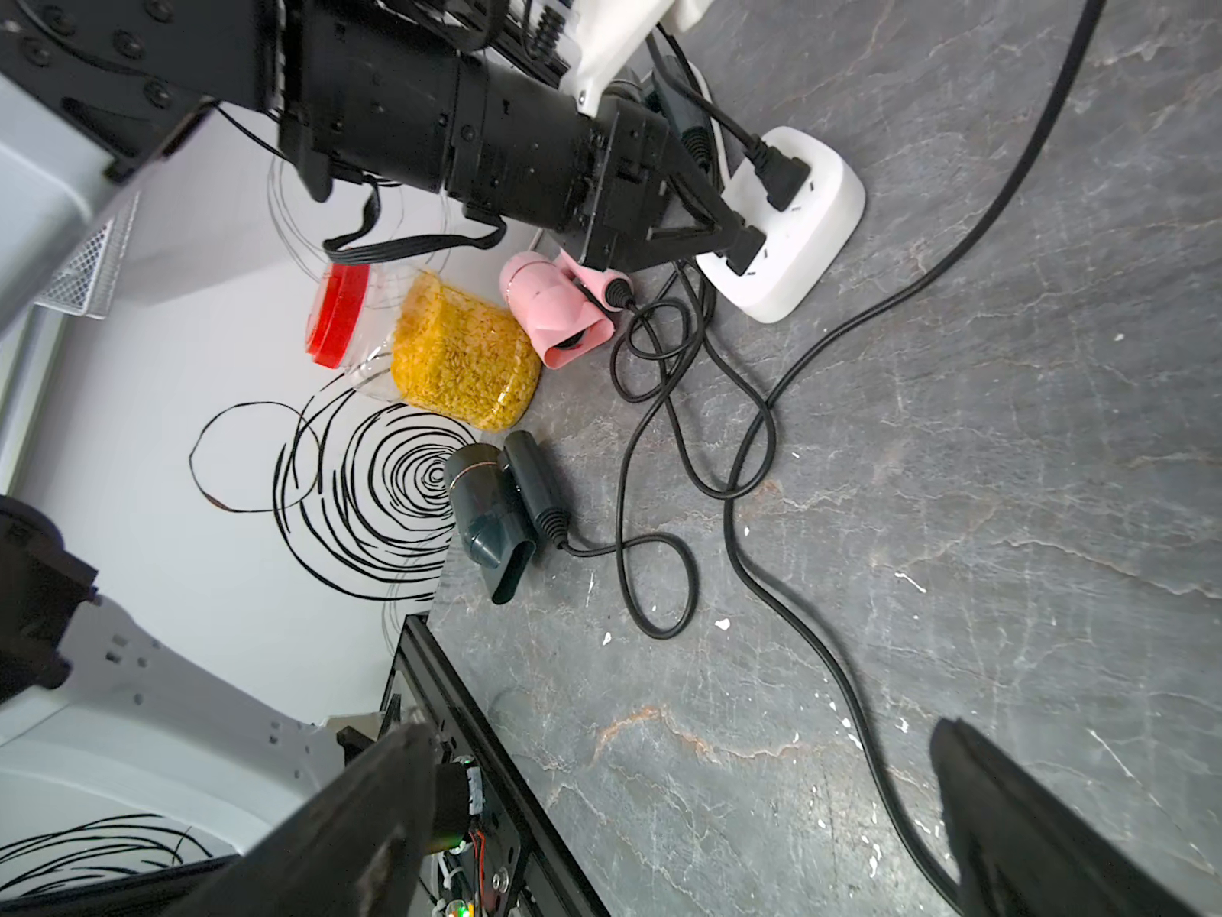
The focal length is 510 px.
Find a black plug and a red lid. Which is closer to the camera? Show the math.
Black plug: pixel (783, 173), depth ≈ 30.2 cm
Red lid: pixel (345, 281), depth ≈ 45.8 cm
Compare the depths: 30.2 < 45.8
Answer: black plug
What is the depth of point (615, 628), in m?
0.38
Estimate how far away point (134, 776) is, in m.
0.27
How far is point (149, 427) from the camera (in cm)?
52.5
